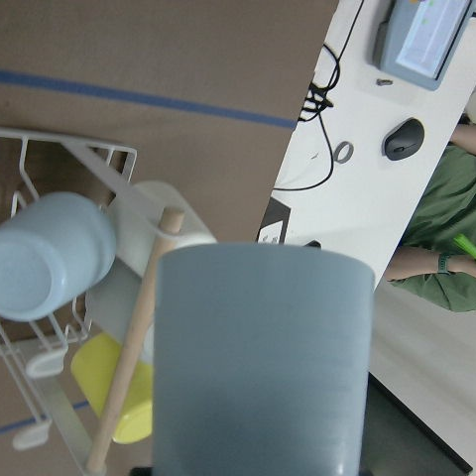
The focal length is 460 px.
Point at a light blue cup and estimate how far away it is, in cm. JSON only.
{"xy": [54, 250], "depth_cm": 25.9}
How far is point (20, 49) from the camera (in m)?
0.342
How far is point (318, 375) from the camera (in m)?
0.103
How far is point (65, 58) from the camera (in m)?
0.365
